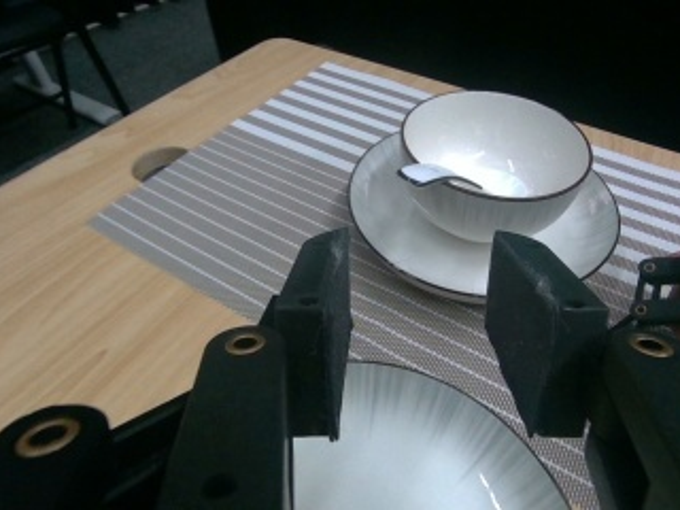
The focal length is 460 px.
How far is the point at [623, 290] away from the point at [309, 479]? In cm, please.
22.4 cm.

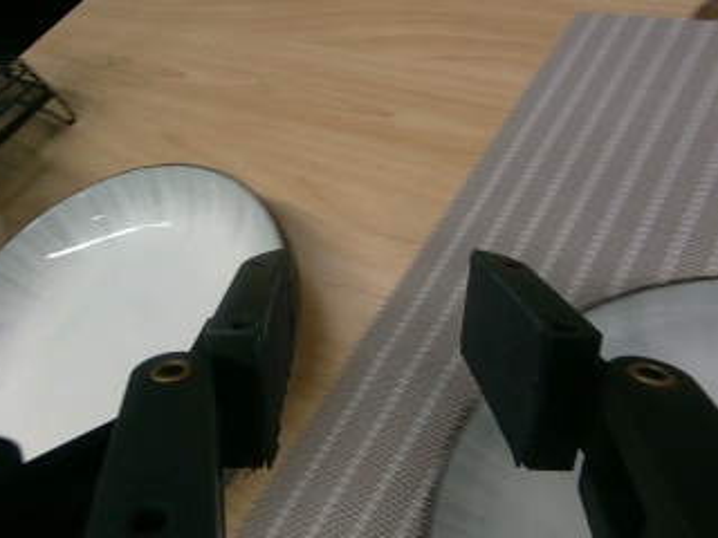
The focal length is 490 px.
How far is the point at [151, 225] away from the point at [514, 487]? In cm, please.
20.1 cm.

